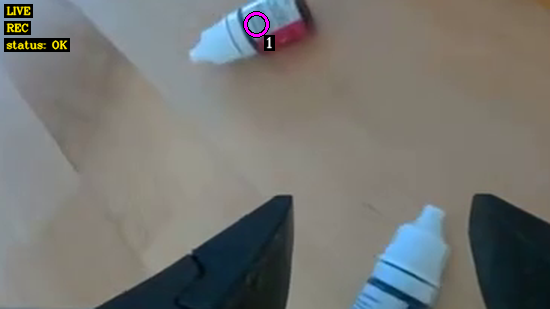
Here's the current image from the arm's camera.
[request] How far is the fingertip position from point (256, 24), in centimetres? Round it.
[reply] 10 cm.
